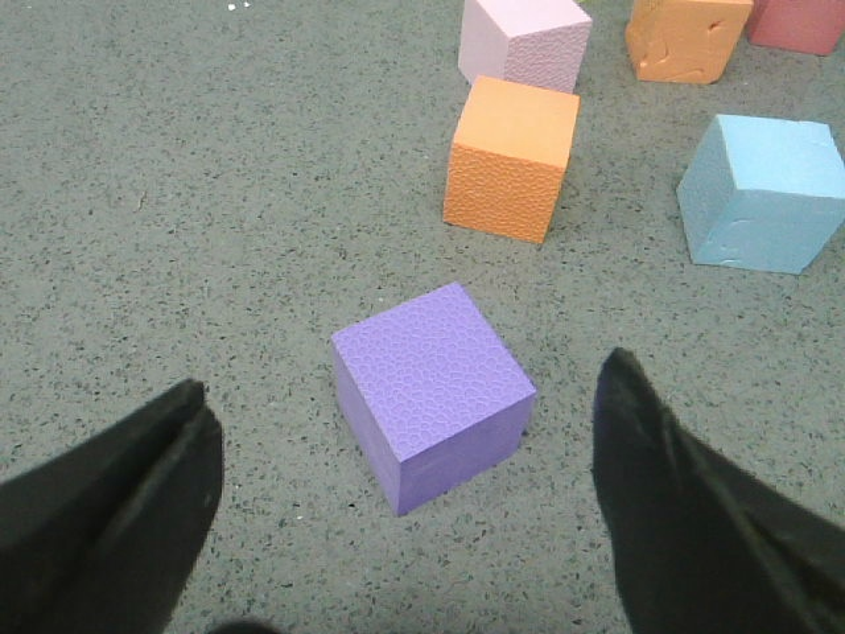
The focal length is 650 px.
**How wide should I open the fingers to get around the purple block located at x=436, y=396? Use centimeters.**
About 7.4 centimeters across.

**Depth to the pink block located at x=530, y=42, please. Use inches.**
About 15.7 inches.

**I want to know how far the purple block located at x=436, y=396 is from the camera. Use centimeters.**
It's roughly 24.2 centimeters from the lens.

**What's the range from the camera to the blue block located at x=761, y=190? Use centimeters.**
32.2 centimeters or so.

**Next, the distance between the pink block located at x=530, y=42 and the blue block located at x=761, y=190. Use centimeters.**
Around 16.3 centimeters.

